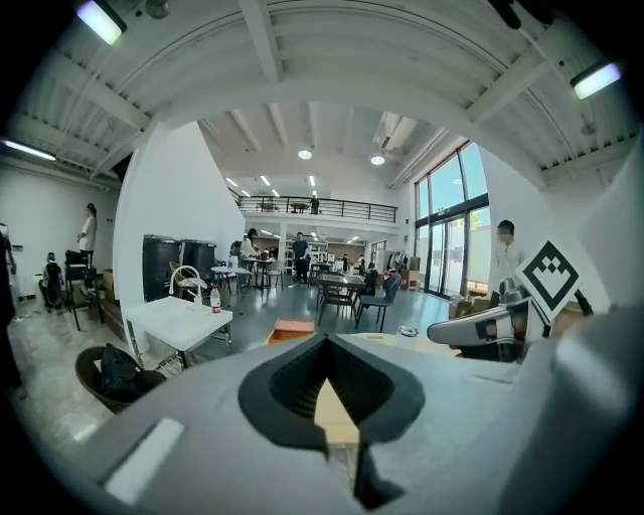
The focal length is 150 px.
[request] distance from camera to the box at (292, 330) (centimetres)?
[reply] 83.0 cm
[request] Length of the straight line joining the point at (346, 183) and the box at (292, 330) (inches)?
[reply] 276.9 in
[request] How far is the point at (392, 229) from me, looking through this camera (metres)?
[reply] 6.231 m
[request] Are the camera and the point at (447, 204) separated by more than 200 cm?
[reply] yep
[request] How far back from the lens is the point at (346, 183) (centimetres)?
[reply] 654.2 cm
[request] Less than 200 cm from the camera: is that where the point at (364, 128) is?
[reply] nope
